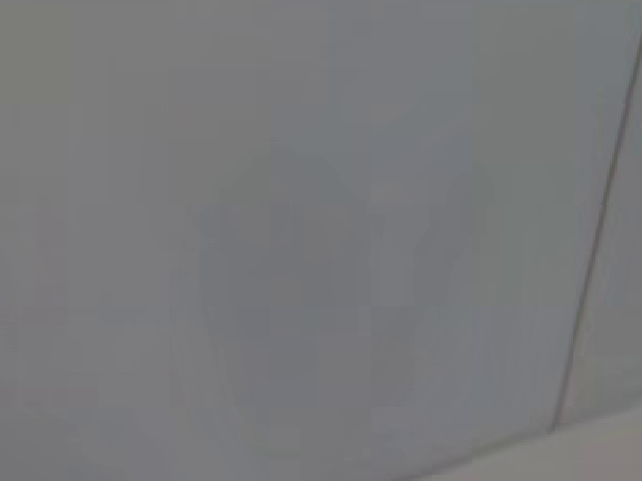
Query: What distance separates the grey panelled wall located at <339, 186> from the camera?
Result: about 0.341 metres
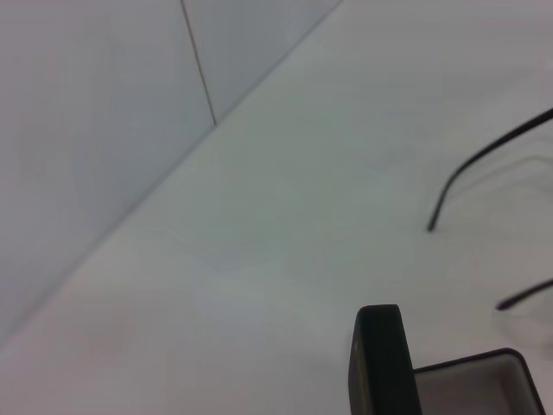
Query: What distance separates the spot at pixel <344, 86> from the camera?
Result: about 0.592 metres
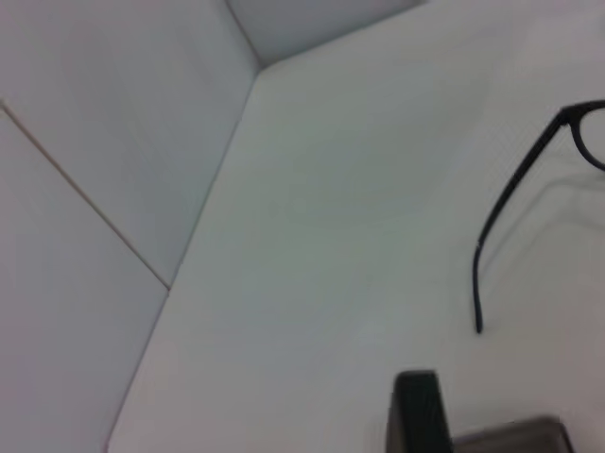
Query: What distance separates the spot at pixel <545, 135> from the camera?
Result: about 0.355 metres
